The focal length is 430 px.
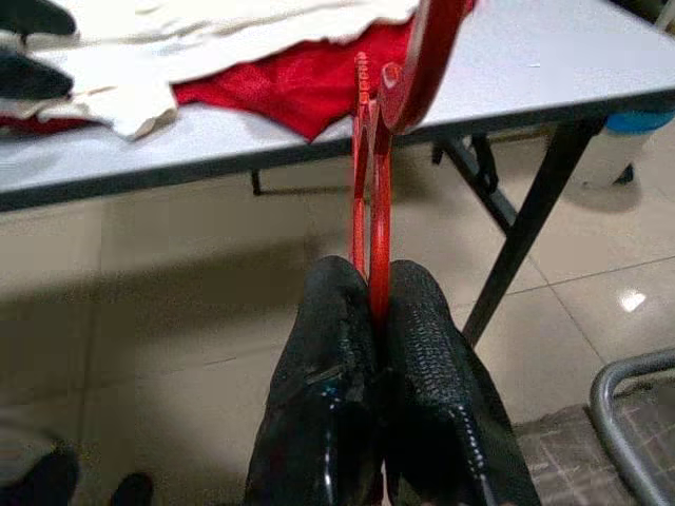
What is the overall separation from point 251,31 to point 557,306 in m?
0.960

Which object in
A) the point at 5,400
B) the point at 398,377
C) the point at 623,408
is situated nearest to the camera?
the point at 398,377

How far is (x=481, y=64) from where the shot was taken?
314 millimetres

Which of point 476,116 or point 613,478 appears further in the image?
point 613,478

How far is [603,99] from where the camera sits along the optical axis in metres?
0.300

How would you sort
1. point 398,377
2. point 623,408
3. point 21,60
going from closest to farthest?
point 398,377 < point 21,60 < point 623,408

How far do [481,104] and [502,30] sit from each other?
0.371 ft

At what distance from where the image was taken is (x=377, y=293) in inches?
2.93

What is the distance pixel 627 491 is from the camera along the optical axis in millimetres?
367

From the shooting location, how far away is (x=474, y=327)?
712 mm

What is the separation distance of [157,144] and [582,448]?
1.441 ft

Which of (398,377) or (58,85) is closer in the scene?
(398,377)

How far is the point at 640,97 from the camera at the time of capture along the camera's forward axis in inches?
12.13

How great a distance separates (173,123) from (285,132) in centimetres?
7.0

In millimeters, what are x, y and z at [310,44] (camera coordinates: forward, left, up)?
(316, 20, 153)

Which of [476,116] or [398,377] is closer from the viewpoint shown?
[398,377]

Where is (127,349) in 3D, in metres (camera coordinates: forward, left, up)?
(0.926, 0.462, -0.223)

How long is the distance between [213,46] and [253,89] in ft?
0.223

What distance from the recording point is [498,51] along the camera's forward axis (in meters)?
0.328

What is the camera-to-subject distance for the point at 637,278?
1063 millimetres

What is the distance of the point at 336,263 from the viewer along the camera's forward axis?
83 mm

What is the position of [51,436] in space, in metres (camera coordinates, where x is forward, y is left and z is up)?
(0.826, 0.562, -0.371)

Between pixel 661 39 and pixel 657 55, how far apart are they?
1.10 inches
